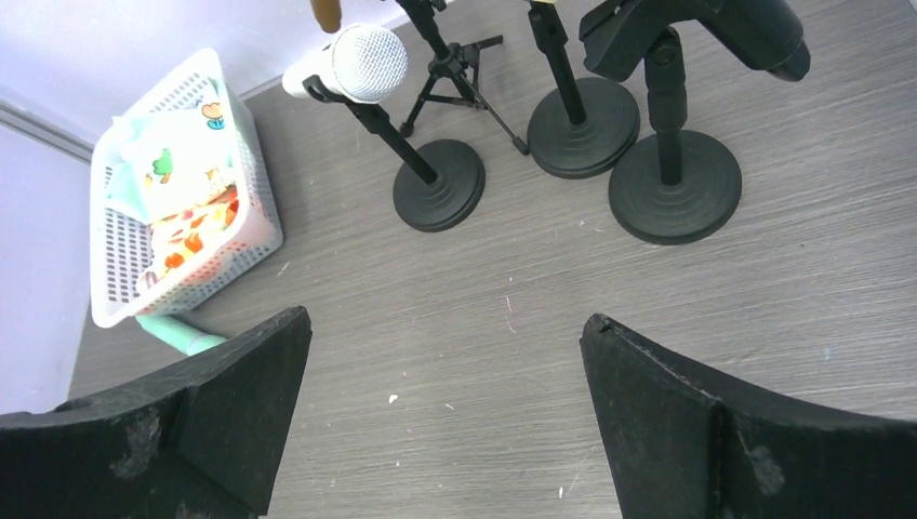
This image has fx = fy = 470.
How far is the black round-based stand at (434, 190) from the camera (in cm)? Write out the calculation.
True size: about 10.9 cm
Edges: (404, 221), (474, 151)
Apparent size = sqrt((474 - 404)^2 + (221 - 151)^2) = 99 px
Distance = focal length * true size / apparent size = 470 * 10.9 / 99 = 51.7 cm
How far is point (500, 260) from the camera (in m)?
0.474
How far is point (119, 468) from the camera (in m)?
0.066
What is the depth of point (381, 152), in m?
0.591
